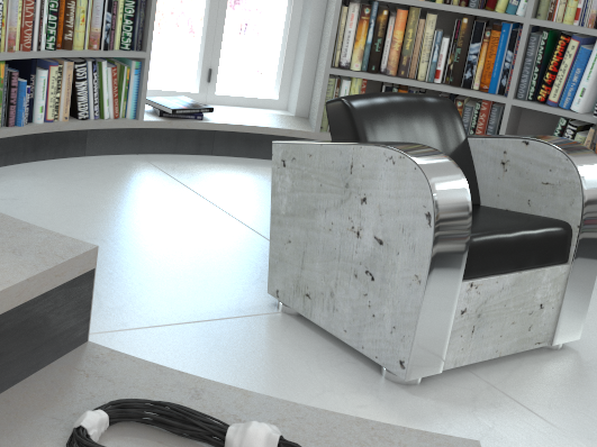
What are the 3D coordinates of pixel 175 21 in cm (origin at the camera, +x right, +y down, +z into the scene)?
(-388, -640, 3124)

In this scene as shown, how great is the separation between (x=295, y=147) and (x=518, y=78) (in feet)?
7.04

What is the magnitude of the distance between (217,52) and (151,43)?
0.70 metres

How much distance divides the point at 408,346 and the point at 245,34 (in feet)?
99.1

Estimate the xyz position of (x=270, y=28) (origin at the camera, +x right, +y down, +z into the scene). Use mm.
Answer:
(-924, -6386, 32522)

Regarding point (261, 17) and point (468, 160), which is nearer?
point (468, 160)

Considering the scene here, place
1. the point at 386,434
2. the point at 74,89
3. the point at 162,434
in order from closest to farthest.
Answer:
the point at 162,434
the point at 386,434
the point at 74,89

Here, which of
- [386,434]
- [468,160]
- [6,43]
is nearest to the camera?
[386,434]

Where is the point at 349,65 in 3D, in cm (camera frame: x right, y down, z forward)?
(25, -80, 507)

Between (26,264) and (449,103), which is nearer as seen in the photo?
(26,264)

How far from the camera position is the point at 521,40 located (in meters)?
4.87

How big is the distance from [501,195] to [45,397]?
87.2 inches

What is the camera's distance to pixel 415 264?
2.80m

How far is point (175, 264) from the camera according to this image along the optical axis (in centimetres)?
353

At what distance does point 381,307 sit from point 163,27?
96.1ft

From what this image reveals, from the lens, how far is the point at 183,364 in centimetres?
280

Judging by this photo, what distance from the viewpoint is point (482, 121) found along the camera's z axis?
5.06 meters

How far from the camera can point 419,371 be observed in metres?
2.89

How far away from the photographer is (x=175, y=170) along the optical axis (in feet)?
15.4

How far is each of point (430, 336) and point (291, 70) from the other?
115 inches

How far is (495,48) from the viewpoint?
4.95 meters

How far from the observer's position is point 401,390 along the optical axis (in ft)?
9.47

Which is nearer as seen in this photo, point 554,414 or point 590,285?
point 554,414
